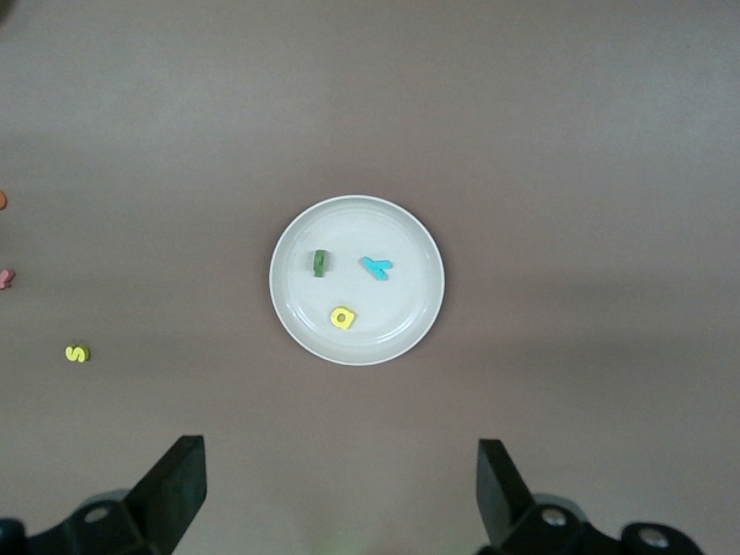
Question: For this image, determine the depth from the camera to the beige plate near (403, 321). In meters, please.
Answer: It's 0.552 m away.

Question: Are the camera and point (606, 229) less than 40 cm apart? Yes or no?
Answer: no

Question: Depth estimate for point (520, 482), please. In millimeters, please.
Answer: Approximately 119 mm.

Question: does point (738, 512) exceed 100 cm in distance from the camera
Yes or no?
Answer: no

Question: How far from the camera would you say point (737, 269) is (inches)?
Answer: Maybe 20.7 in.

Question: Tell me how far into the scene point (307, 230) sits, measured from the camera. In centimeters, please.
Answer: Approximately 52.9 cm.

